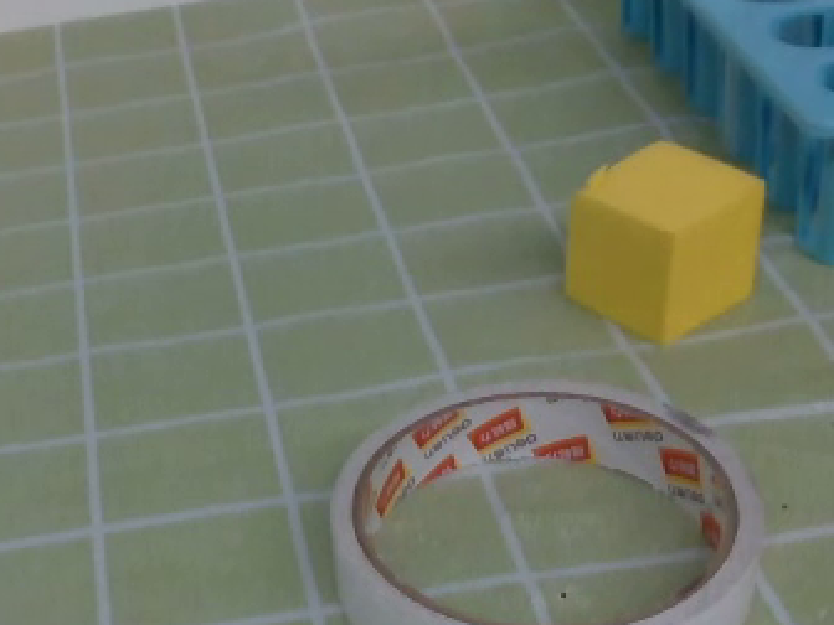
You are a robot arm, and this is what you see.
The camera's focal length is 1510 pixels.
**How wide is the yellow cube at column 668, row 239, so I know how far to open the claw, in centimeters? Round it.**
5 cm

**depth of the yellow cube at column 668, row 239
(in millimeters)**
403 mm

